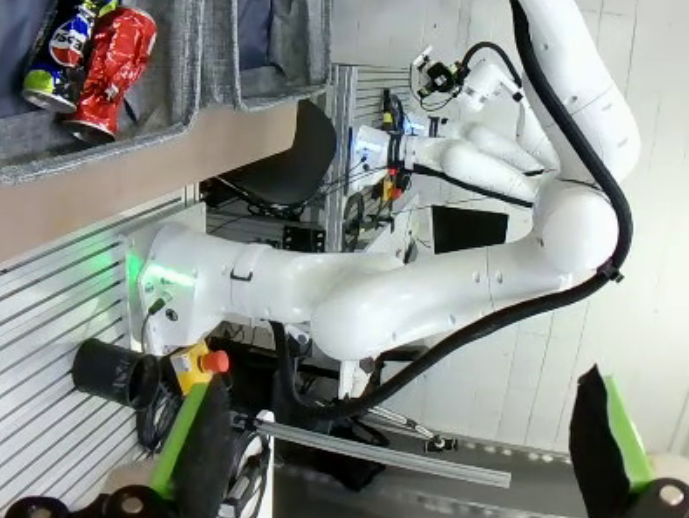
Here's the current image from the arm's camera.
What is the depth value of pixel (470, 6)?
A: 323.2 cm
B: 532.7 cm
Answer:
A
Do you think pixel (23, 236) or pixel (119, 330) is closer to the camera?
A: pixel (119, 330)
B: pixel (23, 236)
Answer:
B
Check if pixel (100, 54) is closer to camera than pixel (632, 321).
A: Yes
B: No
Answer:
A
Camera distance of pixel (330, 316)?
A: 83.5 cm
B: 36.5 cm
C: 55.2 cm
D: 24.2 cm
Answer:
A
